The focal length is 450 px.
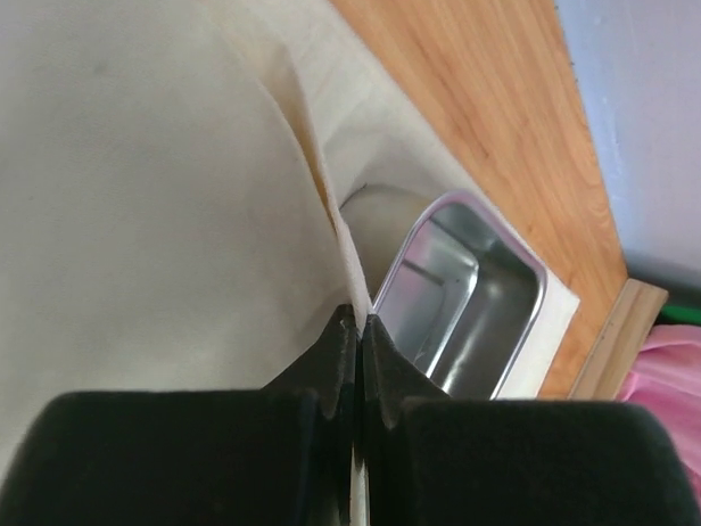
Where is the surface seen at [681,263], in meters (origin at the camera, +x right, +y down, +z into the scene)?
(0.429, 0.001, 0.560)

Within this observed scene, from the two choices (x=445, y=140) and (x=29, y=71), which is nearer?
(x=29, y=71)

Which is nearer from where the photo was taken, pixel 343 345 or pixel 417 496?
pixel 417 496

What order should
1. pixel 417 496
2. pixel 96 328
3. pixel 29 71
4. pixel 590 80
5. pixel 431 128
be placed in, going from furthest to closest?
pixel 590 80
pixel 431 128
pixel 96 328
pixel 29 71
pixel 417 496

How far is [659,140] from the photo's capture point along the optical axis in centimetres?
34.6

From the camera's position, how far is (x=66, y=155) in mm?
116

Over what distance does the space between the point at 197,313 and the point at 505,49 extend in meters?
0.207

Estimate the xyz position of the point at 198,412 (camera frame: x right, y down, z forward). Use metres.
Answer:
(-0.012, 0.011, 0.034)

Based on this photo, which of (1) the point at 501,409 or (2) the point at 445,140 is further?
(2) the point at 445,140

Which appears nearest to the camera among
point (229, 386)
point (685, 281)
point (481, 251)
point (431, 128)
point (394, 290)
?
point (229, 386)

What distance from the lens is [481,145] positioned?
0.824ft

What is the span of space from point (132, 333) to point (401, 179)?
0.433 ft

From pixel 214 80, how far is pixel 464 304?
21.6 cm

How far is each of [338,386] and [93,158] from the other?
93mm

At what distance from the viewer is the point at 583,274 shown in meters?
0.471

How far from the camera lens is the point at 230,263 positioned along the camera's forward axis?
15.9 cm

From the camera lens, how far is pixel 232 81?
139 millimetres

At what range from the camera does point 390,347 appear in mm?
107

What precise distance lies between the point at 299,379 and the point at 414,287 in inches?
6.76

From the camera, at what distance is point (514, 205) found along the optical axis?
30.5cm

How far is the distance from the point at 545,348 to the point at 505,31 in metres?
0.315

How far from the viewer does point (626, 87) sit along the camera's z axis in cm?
30.7

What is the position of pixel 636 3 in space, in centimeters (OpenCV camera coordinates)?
(16.1, -14.5, 24.3)
